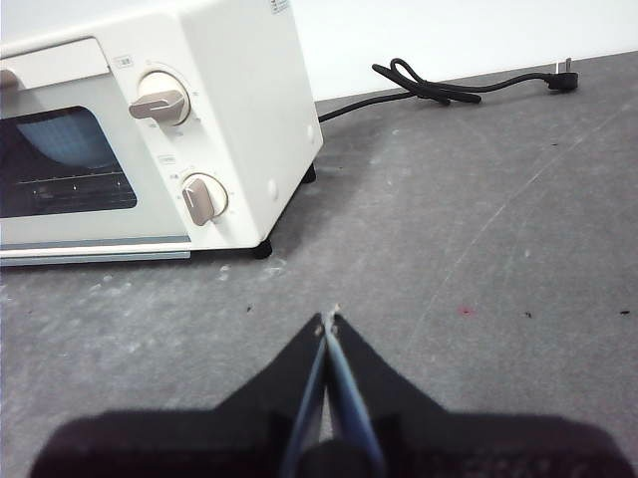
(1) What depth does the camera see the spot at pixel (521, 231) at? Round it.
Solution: 35 centimetres
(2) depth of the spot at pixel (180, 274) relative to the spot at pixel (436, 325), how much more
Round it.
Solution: 11 centimetres
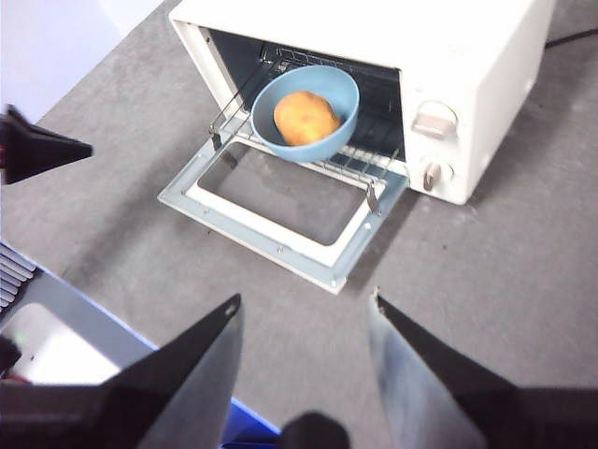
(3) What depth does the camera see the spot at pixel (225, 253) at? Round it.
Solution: 54 centimetres
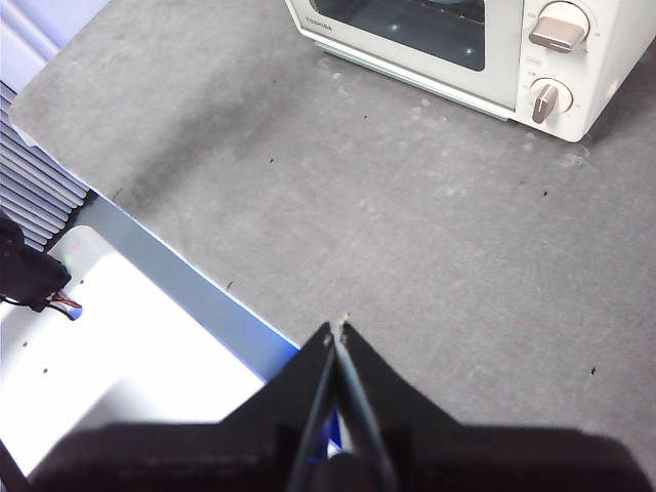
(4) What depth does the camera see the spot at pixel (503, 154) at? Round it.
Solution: 47 centimetres
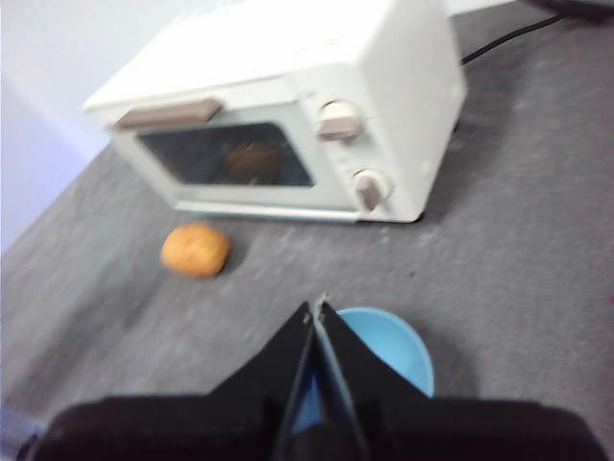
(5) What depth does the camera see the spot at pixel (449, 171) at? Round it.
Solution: 48 centimetres
